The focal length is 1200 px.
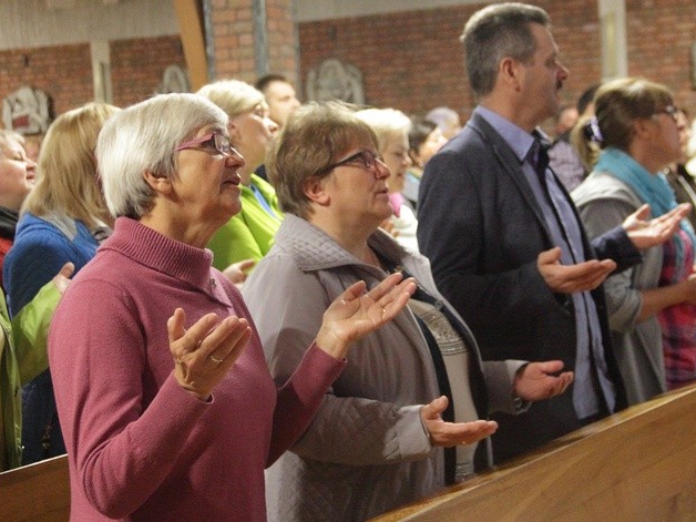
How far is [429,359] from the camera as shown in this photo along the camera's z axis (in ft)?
8.12

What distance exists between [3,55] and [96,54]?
4.15 feet

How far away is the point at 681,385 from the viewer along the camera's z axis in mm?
3745

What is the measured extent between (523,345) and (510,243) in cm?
27

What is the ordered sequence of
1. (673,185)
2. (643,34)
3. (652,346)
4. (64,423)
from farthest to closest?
1. (643,34)
2. (673,185)
3. (652,346)
4. (64,423)

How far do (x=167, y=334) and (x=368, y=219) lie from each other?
0.77 meters

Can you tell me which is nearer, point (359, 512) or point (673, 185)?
point (359, 512)

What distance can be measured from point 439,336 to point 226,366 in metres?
0.94

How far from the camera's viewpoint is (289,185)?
255 centimetres

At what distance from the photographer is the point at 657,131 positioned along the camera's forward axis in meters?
3.85

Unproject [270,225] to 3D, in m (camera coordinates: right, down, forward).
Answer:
(-0.24, -0.11, 3.77)

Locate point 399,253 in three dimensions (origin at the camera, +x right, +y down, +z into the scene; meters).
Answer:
(0.12, -0.02, 2.70)

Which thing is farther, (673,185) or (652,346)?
(673,185)

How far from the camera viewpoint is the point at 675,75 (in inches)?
477

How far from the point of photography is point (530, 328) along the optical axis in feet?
10.0

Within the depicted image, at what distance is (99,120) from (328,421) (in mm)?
1203

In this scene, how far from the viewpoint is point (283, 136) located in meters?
2.59

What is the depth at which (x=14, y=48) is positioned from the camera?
522cm

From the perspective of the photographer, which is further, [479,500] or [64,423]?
[479,500]

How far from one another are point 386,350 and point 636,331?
142cm

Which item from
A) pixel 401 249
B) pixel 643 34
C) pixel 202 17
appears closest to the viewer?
pixel 401 249

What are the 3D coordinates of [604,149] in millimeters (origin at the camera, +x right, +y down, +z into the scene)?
(845, -369, 3921)

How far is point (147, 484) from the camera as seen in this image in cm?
175
